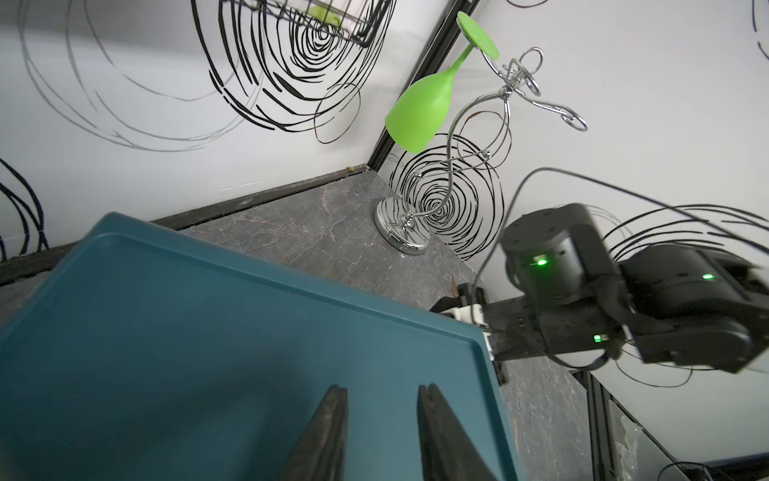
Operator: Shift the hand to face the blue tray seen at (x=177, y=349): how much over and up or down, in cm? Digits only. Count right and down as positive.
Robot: (-6.9, -1.7)
